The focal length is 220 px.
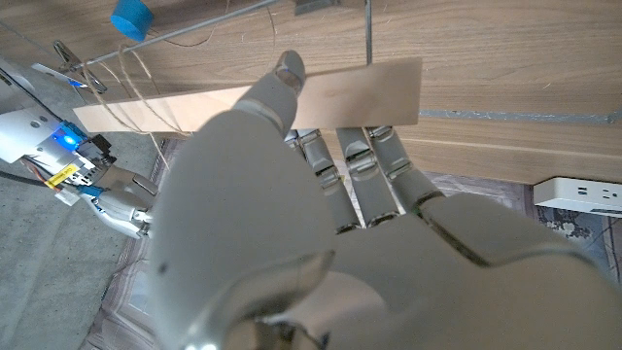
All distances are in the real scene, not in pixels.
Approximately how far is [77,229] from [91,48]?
25.67 inches

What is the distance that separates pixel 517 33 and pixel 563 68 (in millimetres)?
79

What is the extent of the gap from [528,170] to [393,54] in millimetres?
420

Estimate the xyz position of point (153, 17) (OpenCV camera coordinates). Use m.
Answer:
(-0.229, -0.224, 0.323)

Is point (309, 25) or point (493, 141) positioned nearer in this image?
point (309, 25)

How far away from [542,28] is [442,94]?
0.117 metres

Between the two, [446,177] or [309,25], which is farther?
[446,177]

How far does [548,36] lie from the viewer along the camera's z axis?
0.718 ft

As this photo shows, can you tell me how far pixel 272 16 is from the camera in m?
0.274

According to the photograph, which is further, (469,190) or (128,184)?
(469,190)

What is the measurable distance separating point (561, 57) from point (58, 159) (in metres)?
0.649

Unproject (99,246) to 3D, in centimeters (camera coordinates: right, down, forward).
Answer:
(-80.0, 23.4, 83.7)

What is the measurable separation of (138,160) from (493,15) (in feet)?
3.803

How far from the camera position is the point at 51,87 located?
66.6cm

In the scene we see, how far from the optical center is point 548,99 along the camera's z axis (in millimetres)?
288

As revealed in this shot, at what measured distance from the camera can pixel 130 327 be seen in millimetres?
754

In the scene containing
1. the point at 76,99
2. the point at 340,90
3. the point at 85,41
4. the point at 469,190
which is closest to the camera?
the point at 340,90

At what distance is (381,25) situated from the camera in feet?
0.824

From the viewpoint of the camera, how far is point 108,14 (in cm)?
34.0

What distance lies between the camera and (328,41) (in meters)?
0.288

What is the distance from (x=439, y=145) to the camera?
0.454 metres

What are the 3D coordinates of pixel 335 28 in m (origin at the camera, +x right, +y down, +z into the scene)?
(0.037, -0.174, 0.269)

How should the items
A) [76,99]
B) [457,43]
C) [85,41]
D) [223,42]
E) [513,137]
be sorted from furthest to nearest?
[76,99]
[85,41]
[513,137]
[223,42]
[457,43]
